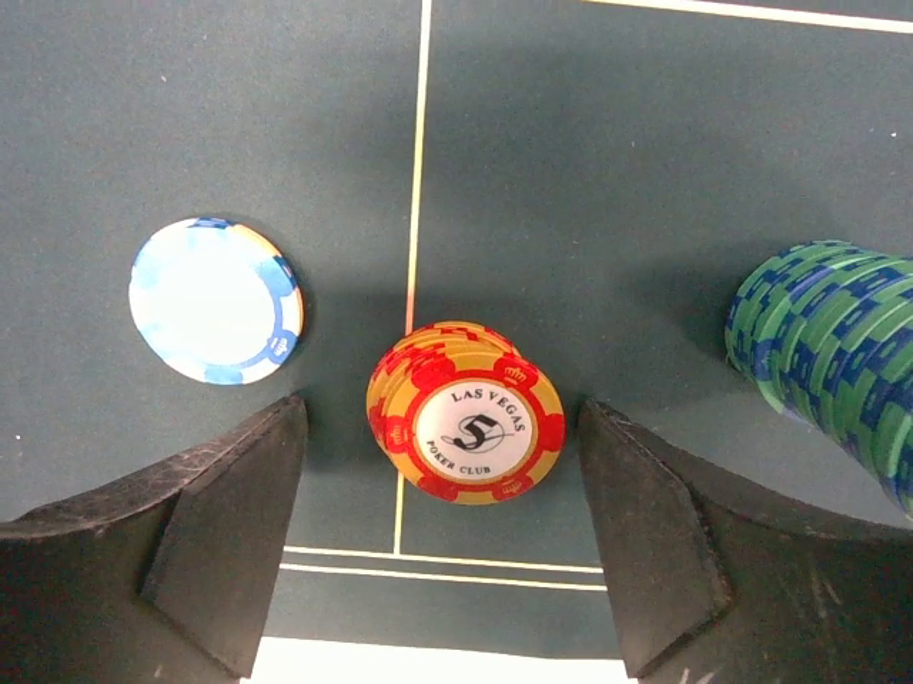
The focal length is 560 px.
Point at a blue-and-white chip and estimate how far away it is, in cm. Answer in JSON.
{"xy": [216, 299], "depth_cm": 13.0}
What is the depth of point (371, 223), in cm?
13.0
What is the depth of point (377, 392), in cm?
13.1
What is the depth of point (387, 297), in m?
0.137
